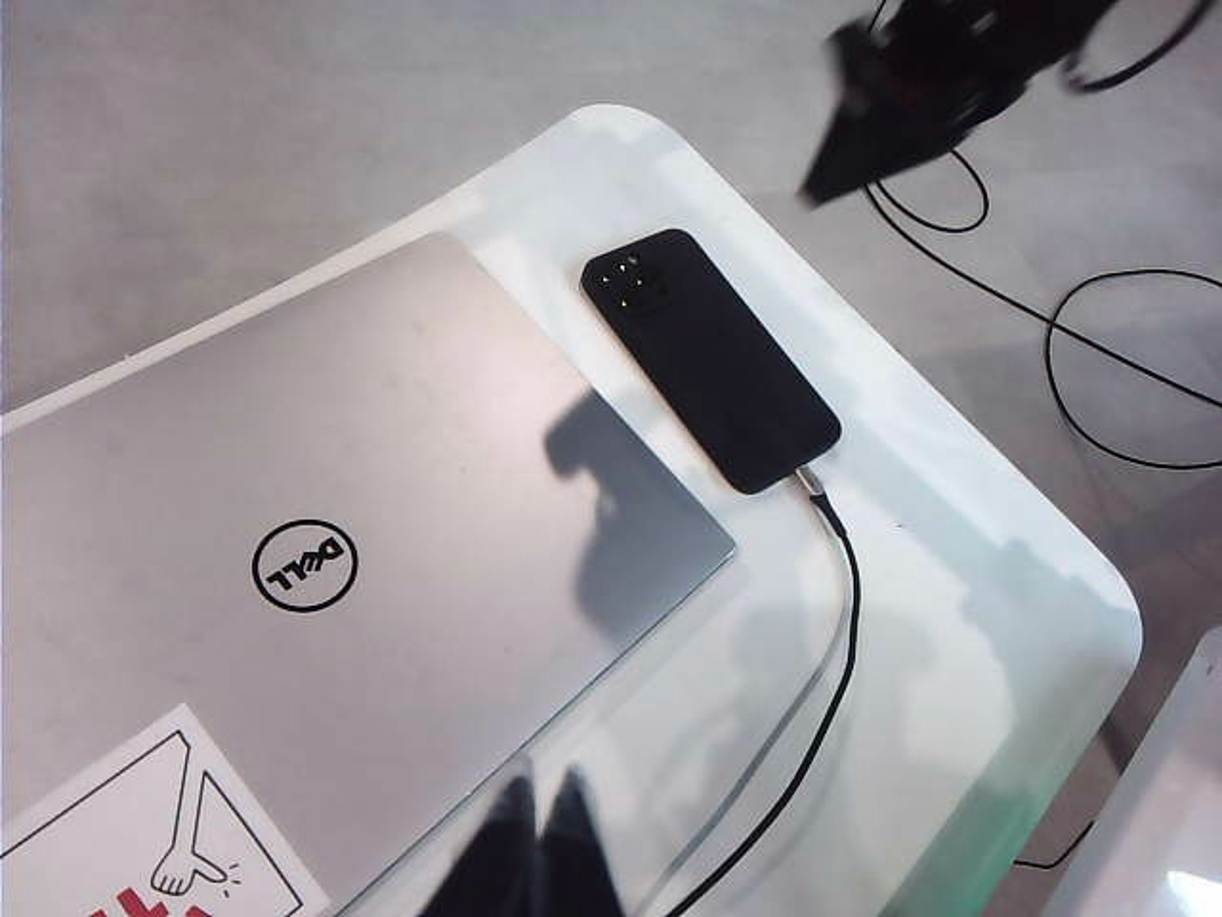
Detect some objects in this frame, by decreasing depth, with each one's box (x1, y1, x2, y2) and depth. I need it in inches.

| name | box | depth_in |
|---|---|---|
| black smartphone | [580, 229, 840, 493] | 18.6 |
| black charging cable | [664, 466, 861, 917] | 18.4 |
| silver laptop | [2, 237, 733, 906] | 14.6 |

